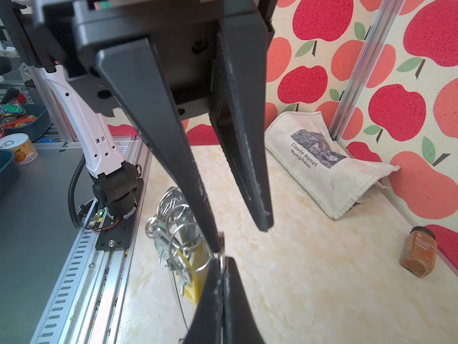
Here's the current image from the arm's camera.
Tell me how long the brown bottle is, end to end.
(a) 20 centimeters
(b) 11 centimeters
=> b
